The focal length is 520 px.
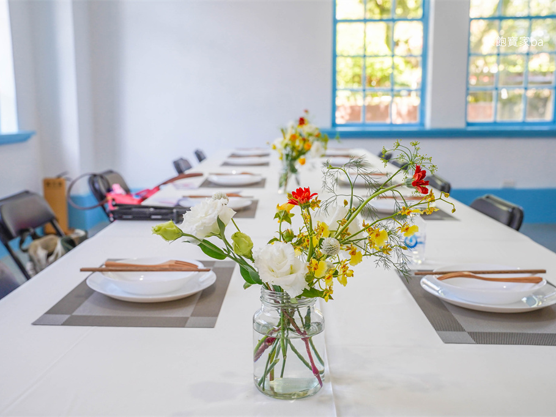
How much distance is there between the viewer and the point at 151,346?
100cm

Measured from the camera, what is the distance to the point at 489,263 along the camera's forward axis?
5.15 ft

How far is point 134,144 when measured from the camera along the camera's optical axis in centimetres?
568

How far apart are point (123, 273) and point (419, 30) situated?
504 cm

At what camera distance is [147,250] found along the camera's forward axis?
5.57 feet

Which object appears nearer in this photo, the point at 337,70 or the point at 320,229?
the point at 320,229

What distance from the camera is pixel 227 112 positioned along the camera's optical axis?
5.60 metres

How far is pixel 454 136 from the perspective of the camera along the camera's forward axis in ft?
17.9

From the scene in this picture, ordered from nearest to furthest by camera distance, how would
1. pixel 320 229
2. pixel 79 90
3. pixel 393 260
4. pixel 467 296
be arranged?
pixel 320 229 → pixel 467 296 → pixel 393 260 → pixel 79 90

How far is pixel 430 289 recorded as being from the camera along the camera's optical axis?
124 cm

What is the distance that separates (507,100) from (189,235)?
222 inches

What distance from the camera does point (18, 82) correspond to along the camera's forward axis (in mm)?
4513

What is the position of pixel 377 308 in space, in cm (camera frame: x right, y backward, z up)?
(23, -120, -23)

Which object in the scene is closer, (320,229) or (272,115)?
(320,229)

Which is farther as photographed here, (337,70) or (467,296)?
(337,70)

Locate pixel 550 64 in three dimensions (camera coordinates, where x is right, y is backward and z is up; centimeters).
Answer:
(285, -554, 151)

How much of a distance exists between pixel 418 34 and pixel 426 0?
0.33 meters

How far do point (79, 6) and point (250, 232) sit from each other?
4233 mm

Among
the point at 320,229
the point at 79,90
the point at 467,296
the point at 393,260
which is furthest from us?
the point at 79,90

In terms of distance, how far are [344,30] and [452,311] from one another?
490 centimetres

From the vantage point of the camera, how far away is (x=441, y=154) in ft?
18.1

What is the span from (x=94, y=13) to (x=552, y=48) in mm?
4756

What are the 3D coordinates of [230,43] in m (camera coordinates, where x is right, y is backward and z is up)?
(-0.50, -5.48, 1.73)
